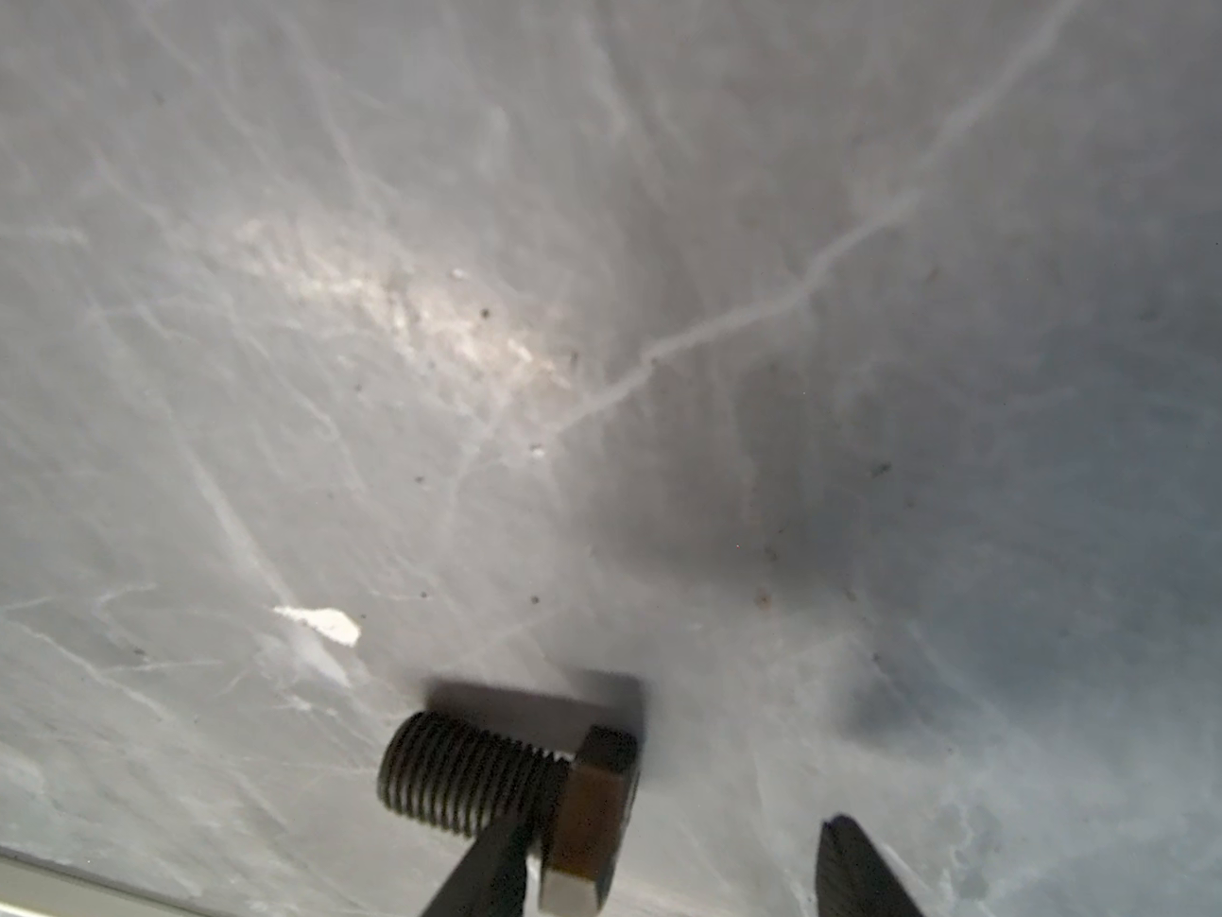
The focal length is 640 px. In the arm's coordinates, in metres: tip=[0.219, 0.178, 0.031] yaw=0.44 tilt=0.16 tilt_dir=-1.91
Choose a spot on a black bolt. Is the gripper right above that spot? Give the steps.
Black bolt: pixel (509, 791)
Going straight down, the gripper lands at: (676, 736)
Offset right in the picture ≈ -0.024 m
Offset up in the picture ≈ 0.003 m
Picture right, in the arm's axes = (cos(yaw), sin(yaw)) = (cos(0.44), sin(0.44)) = (0.905, 0.426)
Picture up, in the arm's axes = (-sin(yaw), cos(yaw)) = (-0.426, 0.905)
Move = offset right * picture right + offset up * picture up = -0.024 * (0.905, 0.426) + 0.003 * (-0.426, 0.905) = (-0.023, -0.008) m
New position = tip + move = (0.219, 0.178) + (-0.023, -0.008) = (0.196, 0.170) m
Length of the move = sqrt((-0.023)^2 + (-0.008)^2) = 0.024 m
Lined up (within 0.02 m)? 0.024 >= 0.02, so no
